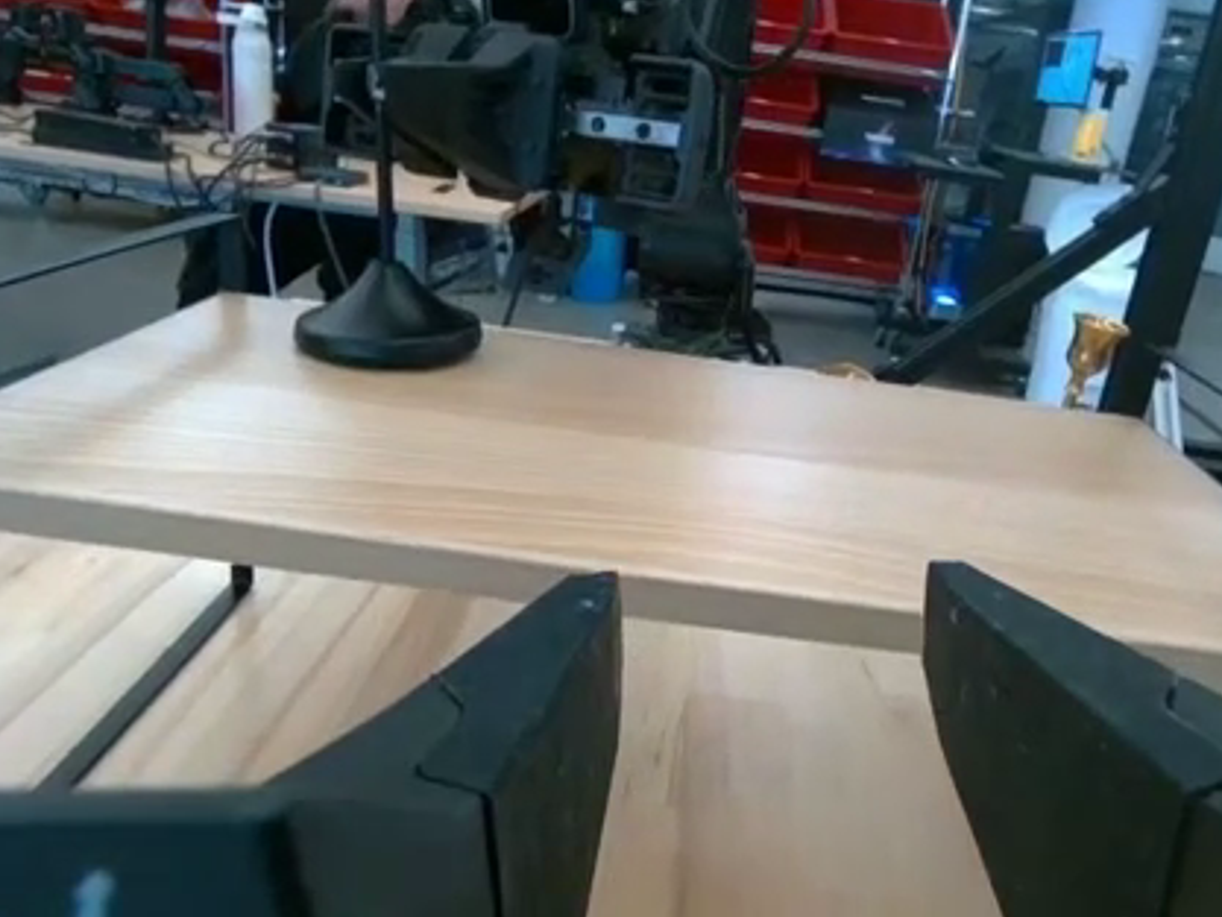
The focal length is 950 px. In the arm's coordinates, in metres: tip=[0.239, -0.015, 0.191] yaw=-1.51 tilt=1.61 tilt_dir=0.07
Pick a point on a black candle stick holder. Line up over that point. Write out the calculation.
Black candle stick holder: at (385, 326)
Going straight down, the gripper lands: below the image
Error right in the image ≈ -0.120 m
Error up in the image ≈ 0.243 m
Image right, in the arm's axes = (cos(yaw), sin(yaw)) = (cos(-1.51), sin(-1.51)) = (0.061, -0.998)
Image up, in the arm's axes = (-sin(yaw), cos(yaw)) = (0.998, 0.061)
Move = error right × image right + error up × image up = -0.120 × (0.061, -0.998) + 0.243 × (0.998, 0.061) = (0.235, 0.135) m
Target = tip + move = (0.239, -0.015) + (0.235, 0.135) = (0.474, 0.120) m
Distance to move = √(0.235² + 0.135²) = 0.271 m
Lined up to begin with (within 0.02 m)? 0.271 ≥ 0.02, so no
